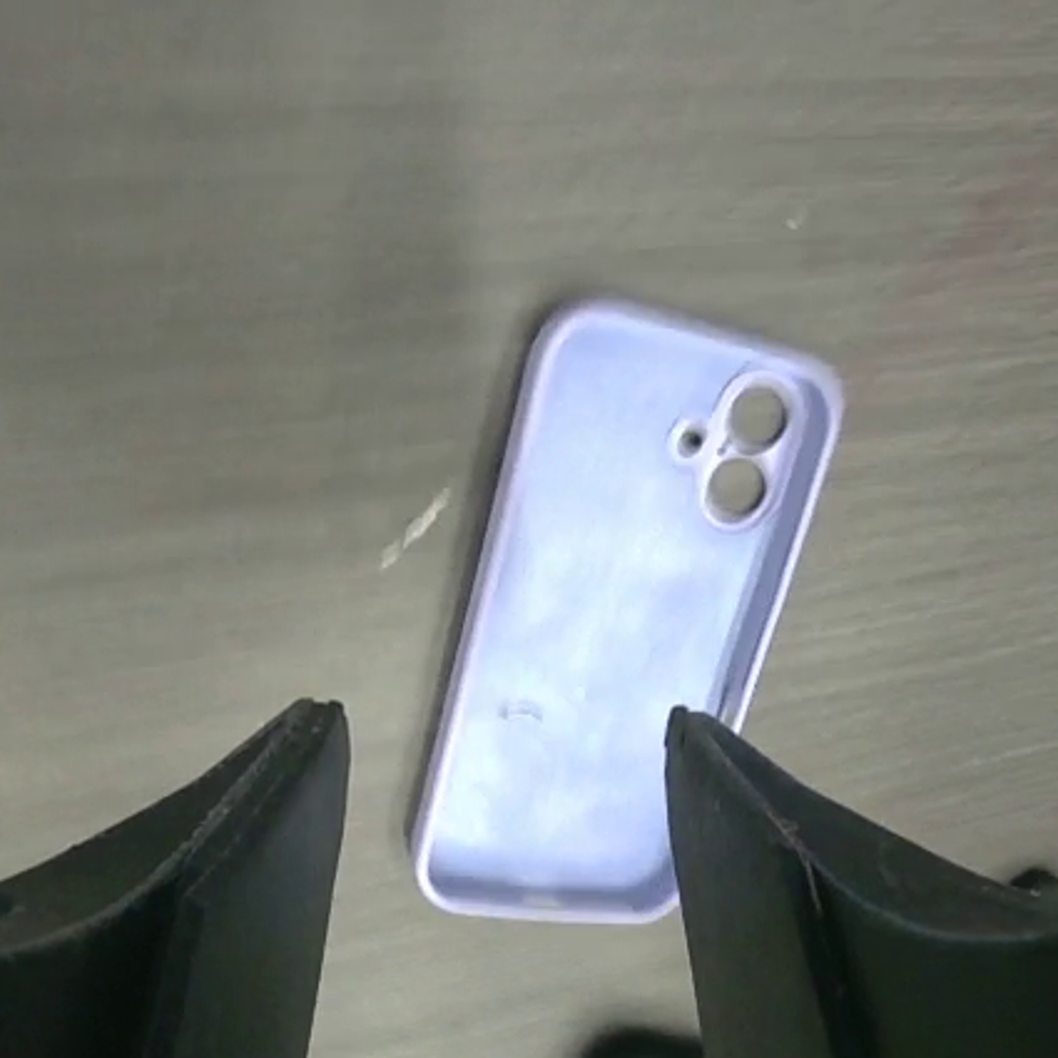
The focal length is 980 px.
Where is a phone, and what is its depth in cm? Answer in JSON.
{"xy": [668, 446], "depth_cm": 23.1}
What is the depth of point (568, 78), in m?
0.200
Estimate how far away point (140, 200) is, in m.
0.188
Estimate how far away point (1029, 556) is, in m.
0.271
